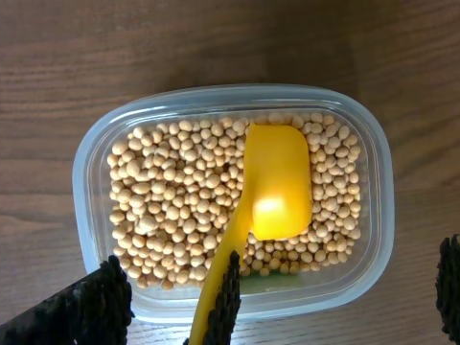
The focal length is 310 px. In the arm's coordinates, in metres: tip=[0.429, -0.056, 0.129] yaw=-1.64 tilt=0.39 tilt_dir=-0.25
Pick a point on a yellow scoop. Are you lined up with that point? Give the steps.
Yellow scoop: at (271, 212)
Where the gripper would land: (265, 233)
Gap right in the image ≈ 0.003 m
Gap up in the image ≈ 0.011 m
Image right, in the arm's axes = (cos(yaw), sin(yaw)) = (cos(-1.64), sin(-1.64)) = (-0.069, -0.998)
Image up, in the arm's axes = (-sin(yaw), cos(yaw)) = (0.998, -0.069)
Move = gap right × image right + gap up × image up = 0.003 × (-0.069, -0.998) + 0.011 × (0.998, -0.069) = (0.011, -0.004) m
Target = tip + move = (0.429, -0.056) + (0.011, -0.004) = (0.440, -0.060) m
Distance to move = √(0.011² + (-0.004)²) = 0.012 m
Lined up (within 0.02 m)? 0.012 < 0.02, so yes
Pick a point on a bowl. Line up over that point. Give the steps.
Bowl: at (278, 295)
Where the gripper would land: (265, 233)
Gap right in the image ≈ 0.009 m
Gap up in the image ≈ -0.036 m
Image right, in the arm's axes = (cos(yaw), sin(yaw)) = (cos(-1.64), sin(-1.64)) = (-0.069, -0.998)
Image up, in the arm's axes = (-sin(yaw), cos(yaw)) = (0.998, -0.069)
Move = gap right × image right + gap up × image up = 0.009 × (-0.069, -0.998) + (-0.036) × (0.998, -0.069) = (-0.037, -0.006) m
Target = tip + move = (0.429, -0.056) + (-0.037, -0.006) = (0.392, -0.062) m
Distance to move = √((-0.037)² + (-0.006)²) = 0.037 m
Lined up before the move (within 0.02 m)? 0.037 ≥ 0.02, so no
